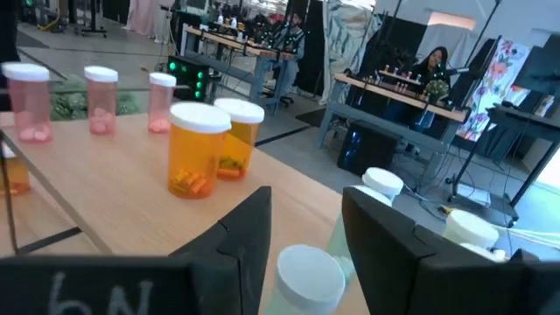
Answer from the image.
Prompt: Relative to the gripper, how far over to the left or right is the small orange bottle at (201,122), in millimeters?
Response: left: 66 millimeters

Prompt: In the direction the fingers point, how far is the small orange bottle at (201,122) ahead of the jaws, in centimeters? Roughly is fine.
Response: 10 centimeters

